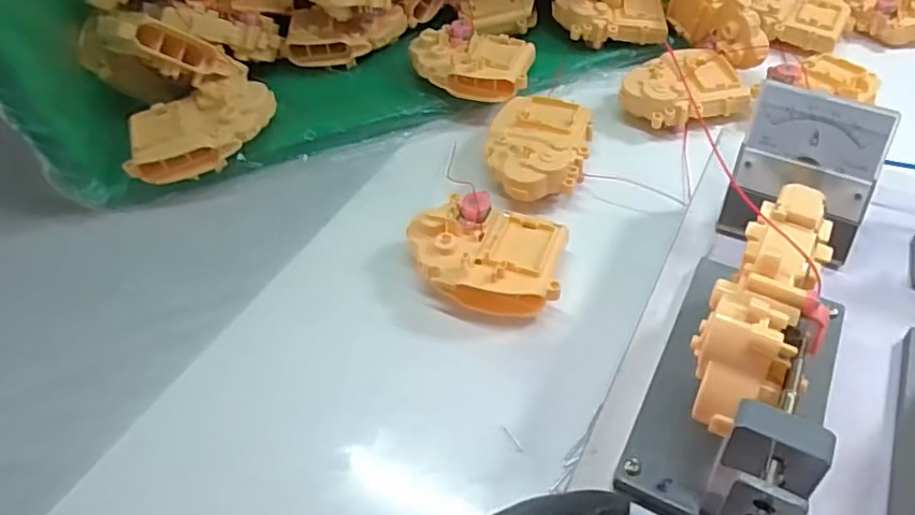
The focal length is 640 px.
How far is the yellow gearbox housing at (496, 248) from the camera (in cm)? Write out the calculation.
Edges: (406, 239), (568, 239)
Real size ≈ 10.0 cm
Size in the image = 568 − 406 = 162 px
Distance = focal length × real size / size in the image = 640 × 10.0 / 162 = 39.5 cm
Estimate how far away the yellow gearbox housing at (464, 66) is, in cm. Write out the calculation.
Edges: (411, 41), (527, 82)
Real size ≈ 9.8 cm
Size in the image = √((527 − 411)² + (82 − 41)²) = 123 px
Distance = focal length × real size / size in the image = 640 × 9.8 / 123 = 51.0 cm
